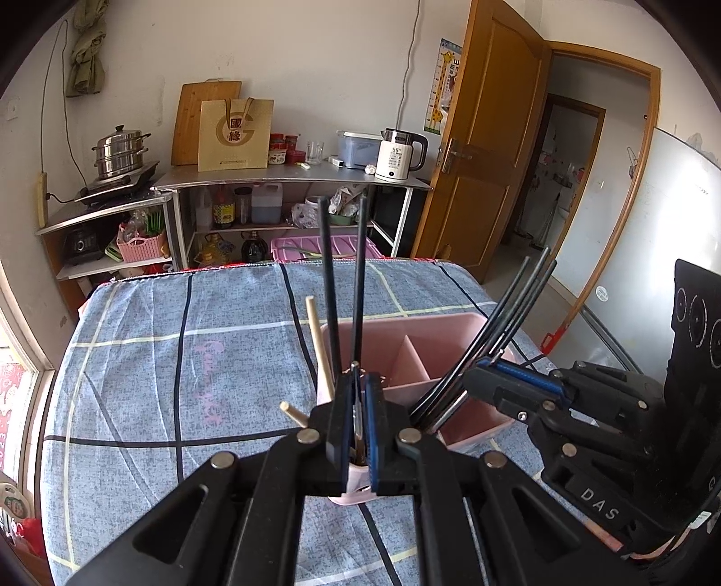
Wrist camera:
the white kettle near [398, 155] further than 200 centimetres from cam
no

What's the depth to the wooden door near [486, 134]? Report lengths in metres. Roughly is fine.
1.10

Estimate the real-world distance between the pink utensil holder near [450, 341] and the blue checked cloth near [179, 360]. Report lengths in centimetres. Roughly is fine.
31

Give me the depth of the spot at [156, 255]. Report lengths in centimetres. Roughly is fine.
89

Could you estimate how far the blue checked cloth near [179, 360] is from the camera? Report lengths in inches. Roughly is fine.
11

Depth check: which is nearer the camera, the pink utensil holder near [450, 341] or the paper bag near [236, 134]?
pink utensil holder

